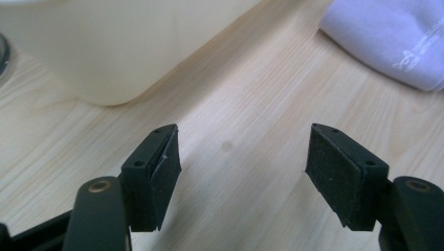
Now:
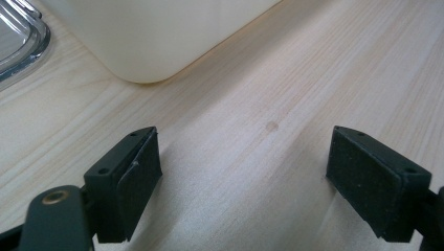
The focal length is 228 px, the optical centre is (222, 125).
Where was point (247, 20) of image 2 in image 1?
[209, 37]
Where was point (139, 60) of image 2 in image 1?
[102, 89]
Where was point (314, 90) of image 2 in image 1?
[267, 110]
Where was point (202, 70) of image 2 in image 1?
[166, 89]
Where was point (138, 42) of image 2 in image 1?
[99, 77]
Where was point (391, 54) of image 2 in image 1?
[338, 73]
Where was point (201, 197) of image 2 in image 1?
hidden
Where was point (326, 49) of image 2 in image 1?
[282, 67]
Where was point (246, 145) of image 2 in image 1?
[203, 165]
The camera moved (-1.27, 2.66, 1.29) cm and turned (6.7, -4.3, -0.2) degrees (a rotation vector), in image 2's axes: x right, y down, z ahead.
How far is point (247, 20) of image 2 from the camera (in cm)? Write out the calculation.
Same point in image 1: (209, 37)
Lens distortion: small
Corrected for the turn = (209, 37) rotated by (-6.7, 4.3, 0.2) degrees = (227, 67)
Shift in y = 67 − 20 = 47 px
Pixels from centre = 67 − 125 = -58 px
Depth = (focal length × move down − pixels from centre × move ahead) ÷ shift = (228 × 2.66 − (-58) × 1.29) ÷ 47 = (606.48 − (-74.82)) ÷ 47 = 681.3 ÷ 47 = 14.5 cm
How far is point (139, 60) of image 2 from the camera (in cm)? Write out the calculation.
Same point in image 1: (102, 89)
Lens distortion: small
Corrected for the turn = (102, 89) rotated by (-6.7, 4.3, 0.2) degrees = (124, 116)
Shift in y = 116 − 60 = 56 px
Pixels from centre = 116 − 125 = -9 px
Depth = (focal length × move down − pixels from centre × move ahead) ÷ shift = (228 × 2.66 − (-9) × 1.29) ÷ 56 = (606.48 − (-11.61)) ÷ 56 = 618.09 ÷ 56 = 11.0 cm
